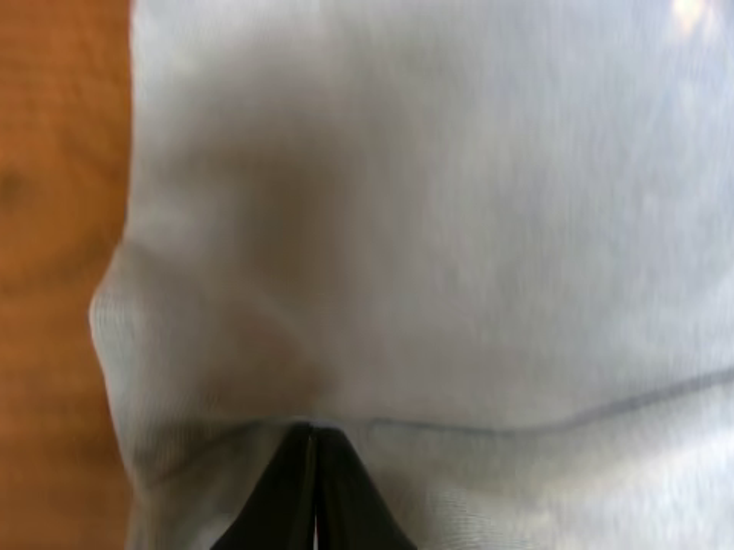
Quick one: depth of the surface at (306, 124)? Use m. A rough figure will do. 0.10
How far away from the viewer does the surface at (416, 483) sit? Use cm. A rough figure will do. 10
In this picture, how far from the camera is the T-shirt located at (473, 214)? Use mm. 100
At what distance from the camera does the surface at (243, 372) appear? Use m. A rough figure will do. 0.10
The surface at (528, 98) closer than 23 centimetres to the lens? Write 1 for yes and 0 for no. 1
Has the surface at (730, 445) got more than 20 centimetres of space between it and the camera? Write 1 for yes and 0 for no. 0
